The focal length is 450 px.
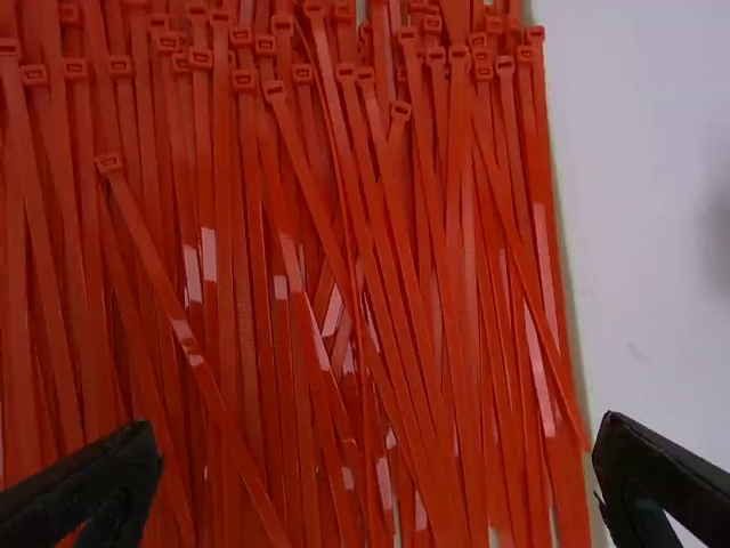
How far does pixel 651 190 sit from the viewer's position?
0.805 ft

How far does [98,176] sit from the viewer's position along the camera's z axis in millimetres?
179

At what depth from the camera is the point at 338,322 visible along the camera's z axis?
0.631ft

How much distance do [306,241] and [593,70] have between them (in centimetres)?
19.0

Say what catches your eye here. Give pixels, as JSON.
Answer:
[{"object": "loose red cable ties", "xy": [321, 263]}]

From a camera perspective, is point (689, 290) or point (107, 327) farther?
point (689, 290)

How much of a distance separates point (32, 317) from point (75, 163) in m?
0.063

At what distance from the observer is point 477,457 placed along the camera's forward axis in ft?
0.650

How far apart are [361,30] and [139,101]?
10.5 cm

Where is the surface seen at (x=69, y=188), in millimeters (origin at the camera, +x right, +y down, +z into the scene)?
(-120, -35, 173)

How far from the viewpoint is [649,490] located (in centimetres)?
7.7

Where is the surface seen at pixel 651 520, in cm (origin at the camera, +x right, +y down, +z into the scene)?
(5.1, 4.4, 8.1)

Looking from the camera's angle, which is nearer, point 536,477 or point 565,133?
point 536,477

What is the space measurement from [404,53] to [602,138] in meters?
0.121

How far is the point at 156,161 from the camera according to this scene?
18.2 cm

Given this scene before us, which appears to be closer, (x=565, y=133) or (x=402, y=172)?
(x=402, y=172)

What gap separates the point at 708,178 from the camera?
25.5cm

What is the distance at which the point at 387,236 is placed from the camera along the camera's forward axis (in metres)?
0.200
